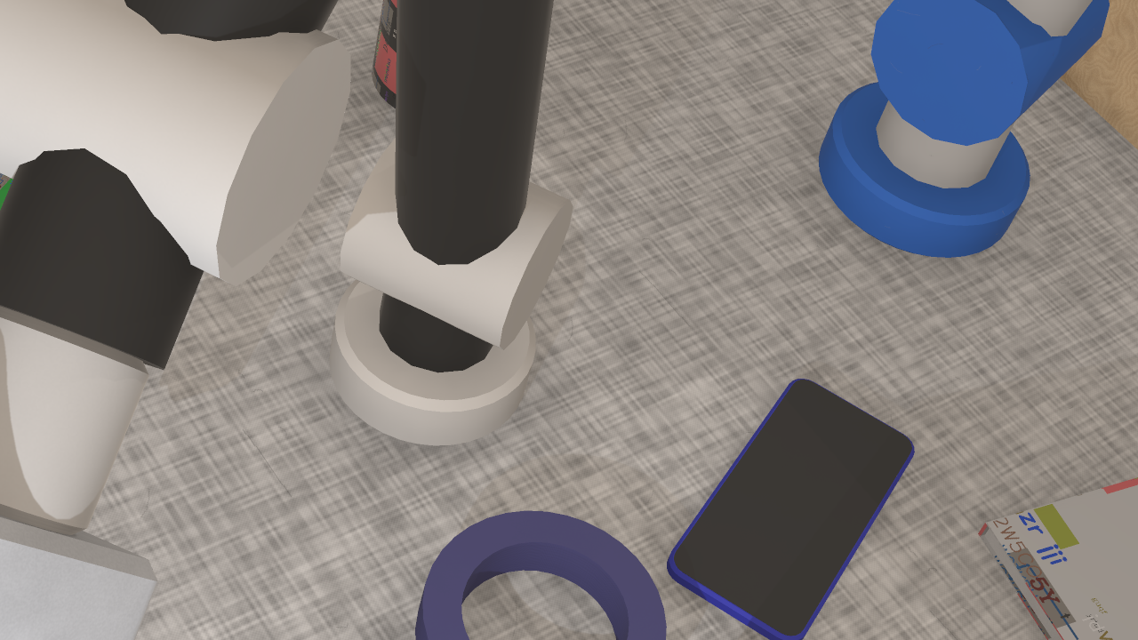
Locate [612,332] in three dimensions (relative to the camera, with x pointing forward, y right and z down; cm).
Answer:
(95.3, 2.3, 0.7)

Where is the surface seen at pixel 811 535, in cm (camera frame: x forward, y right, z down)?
(88.2, 11.8, 10.5)

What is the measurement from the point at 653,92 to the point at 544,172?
105 millimetres

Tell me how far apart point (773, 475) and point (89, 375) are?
481 mm

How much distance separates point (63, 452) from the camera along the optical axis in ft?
1.58

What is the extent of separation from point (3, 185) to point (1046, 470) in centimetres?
55.6

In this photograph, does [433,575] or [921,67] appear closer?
[433,575]

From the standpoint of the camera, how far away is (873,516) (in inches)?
35.36

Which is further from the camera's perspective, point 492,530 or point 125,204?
point 492,530

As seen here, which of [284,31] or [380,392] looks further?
[380,392]

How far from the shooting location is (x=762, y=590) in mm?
855

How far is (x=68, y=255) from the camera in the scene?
480mm

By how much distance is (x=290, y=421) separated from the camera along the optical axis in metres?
0.87

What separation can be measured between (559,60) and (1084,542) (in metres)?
0.42

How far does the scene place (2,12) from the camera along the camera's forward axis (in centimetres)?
48.3

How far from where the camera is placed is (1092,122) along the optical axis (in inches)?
45.43

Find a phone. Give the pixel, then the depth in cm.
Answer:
(791, 511), 88.9 cm

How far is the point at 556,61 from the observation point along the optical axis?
3.565 ft
